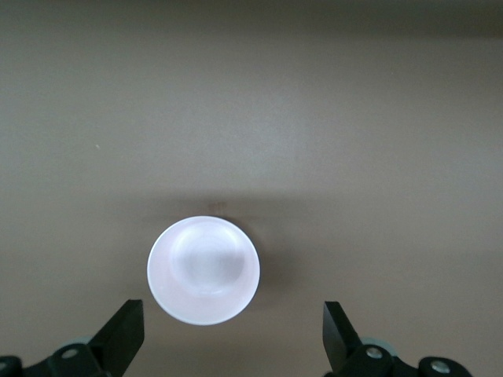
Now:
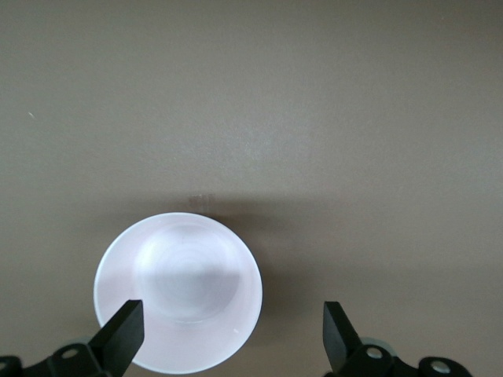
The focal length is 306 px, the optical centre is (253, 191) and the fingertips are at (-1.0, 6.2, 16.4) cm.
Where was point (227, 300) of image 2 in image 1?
[235, 277]
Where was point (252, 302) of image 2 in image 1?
[253, 278]
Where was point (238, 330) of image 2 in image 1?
[243, 297]
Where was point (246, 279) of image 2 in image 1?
[249, 262]
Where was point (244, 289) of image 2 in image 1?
[248, 270]
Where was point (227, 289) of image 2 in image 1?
[235, 270]
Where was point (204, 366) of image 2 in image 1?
[219, 319]
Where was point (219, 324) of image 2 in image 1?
[229, 293]
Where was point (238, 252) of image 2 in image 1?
[243, 244]
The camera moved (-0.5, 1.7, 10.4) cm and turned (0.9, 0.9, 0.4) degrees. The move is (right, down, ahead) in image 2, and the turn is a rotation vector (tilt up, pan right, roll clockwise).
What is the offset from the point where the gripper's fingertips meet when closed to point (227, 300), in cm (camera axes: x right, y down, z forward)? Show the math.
Match in image 1: (235, 277)
Lens distortion: small, but the parallax is too slight for a reliable depth
Estimated depth: about 26.1 cm
Right of the camera = (x - centre x) * depth / focal length = (227 - 253) * 26.1 / 306 = -2.2 cm
Down from the camera = (y - centre y) * depth / focal length = (300 - 191) * 26.1 / 306 = 9.3 cm
Offset = (right, down, depth) - fingertips = (-2.2, 9.3, 26.1) - (-1.0, 6.2, 16.4) = (-1.2, 3.1, 9.7) cm
Would the fingertips close on that exact spot? no
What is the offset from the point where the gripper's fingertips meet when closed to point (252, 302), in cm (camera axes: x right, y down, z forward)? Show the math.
Match in image 1: (253, 278)
Lens distortion: small
With the camera's turn undone = (253, 278) rotated by (-0.9, -0.9, -0.4) degrees = (249, 283)
Shift in y = 283 - 302 = -19 px
Pixels from centre = 283 - 191 = 92 px
Depth = (focal length * move down - pixels from centre * move ahead) / shift = (306 * 1.7 - 92 * 10.4) / (-19) = (520.2 - 956.8) / (-19) = -436.6 / (-19) = 23.0 cm
Right of the camera = (x - centre x) * depth / focal length = (252 - 253) * 23.0 / 306 = -0.1 cm
Down from the camera = (y - centre y) * depth / focal length = (302 - 191) * 23.0 / 306 = 8.3 cm
Offset = (right, down, depth) - fingertips = (-0.1, 8.3, 23.0) - (-1.0, 6.2, 16.4) = (0.9, 2.1, 6.6) cm
Would the fingertips close on that exact spot? no
